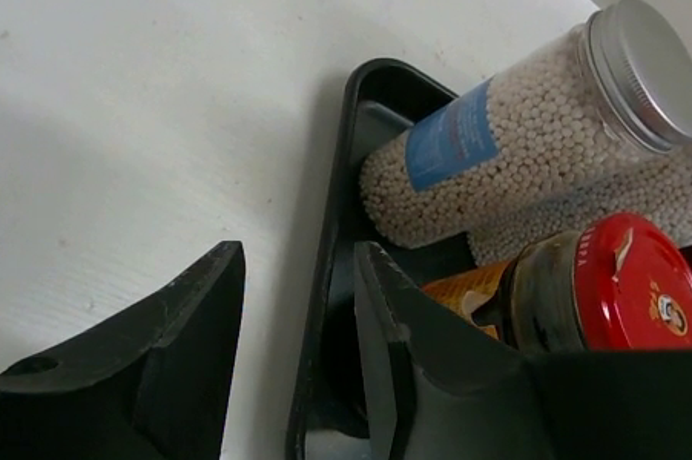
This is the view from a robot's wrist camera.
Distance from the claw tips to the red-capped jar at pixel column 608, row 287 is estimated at 3.6 in.
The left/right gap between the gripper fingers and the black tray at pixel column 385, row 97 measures 1.8 in right.
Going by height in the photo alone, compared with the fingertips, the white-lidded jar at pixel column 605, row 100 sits higher.
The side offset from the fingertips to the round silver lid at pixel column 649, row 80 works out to 4.7 in right.
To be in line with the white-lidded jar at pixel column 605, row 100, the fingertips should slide 4.1 in right.
